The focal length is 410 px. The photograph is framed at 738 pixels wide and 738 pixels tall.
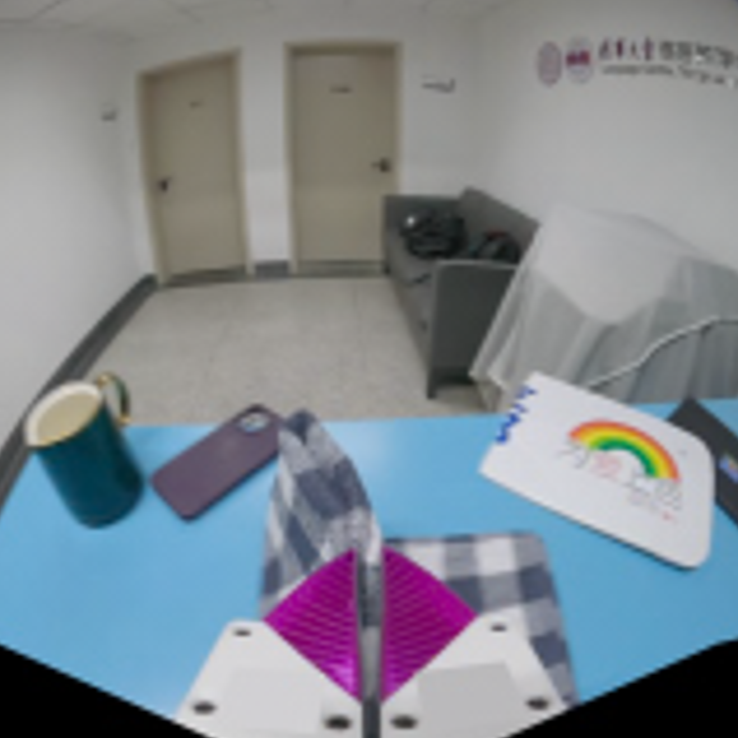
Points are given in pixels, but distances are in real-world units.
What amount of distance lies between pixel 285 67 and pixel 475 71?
161.9 centimetres

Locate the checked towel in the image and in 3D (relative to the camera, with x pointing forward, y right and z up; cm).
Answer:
(447, 559), at (30.6, 6.6, -15.6)

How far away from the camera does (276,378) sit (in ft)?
7.036

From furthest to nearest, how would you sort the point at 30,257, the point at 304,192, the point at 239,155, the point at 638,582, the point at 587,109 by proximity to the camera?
the point at 304,192, the point at 239,155, the point at 30,257, the point at 587,109, the point at 638,582

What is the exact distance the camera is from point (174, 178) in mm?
3137

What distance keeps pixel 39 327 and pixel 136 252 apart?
1665 millimetres

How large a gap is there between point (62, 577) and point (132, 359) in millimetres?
2436

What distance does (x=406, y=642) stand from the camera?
0.291 feet

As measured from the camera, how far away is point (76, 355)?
2.245 m

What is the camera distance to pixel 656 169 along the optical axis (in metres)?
1.180

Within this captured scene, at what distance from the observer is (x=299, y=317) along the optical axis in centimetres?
277.9

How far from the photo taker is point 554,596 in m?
0.266

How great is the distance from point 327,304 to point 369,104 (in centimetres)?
185.3

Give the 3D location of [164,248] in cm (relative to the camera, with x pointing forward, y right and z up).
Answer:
(347.4, -196.6, 120.2)

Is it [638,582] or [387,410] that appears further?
[387,410]

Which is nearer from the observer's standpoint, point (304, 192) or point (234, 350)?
point (234, 350)

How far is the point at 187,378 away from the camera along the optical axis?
2.155 m

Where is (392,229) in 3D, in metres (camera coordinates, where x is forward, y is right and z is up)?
(3.256, 0.197, 1.164)

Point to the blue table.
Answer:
[118, 573]
